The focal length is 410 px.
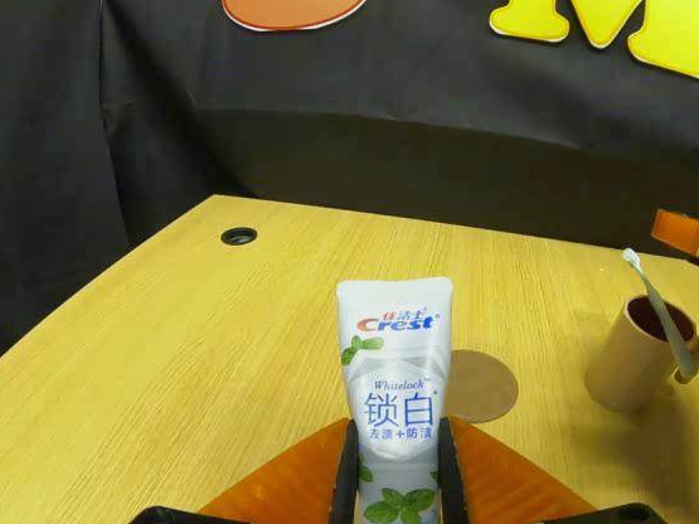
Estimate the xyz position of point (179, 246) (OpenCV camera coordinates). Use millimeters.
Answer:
(-241, -25, 534)

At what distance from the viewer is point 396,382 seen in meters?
0.133

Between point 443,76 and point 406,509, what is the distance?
555 millimetres

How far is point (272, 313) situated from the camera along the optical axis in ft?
1.352

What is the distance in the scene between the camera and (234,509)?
0.271ft

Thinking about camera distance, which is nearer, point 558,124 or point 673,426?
point 673,426

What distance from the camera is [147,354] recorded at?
350 millimetres

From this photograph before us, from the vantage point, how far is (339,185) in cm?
61.7

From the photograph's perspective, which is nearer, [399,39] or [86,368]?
[86,368]

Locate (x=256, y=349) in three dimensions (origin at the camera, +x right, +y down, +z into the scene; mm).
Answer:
(-89, 93, 366)

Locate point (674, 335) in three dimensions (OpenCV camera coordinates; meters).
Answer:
(0.232, 0.062, 0.217)

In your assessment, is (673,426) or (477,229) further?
(477,229)

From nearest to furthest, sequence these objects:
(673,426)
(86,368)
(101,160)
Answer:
1. (673,426)
2. (86,368)
3. (101,160)

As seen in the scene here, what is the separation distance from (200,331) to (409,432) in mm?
309

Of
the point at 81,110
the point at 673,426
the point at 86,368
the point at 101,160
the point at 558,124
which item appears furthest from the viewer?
the point at 101,160

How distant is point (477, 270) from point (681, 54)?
19.11 inches

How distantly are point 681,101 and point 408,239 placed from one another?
19.15 inches

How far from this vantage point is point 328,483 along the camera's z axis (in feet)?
0.323

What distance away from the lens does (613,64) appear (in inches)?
16.07

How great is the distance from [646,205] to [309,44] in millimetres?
583

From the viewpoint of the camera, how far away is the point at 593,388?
295 millimetres

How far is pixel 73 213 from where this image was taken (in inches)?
25.27

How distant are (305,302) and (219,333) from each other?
0.326 ft
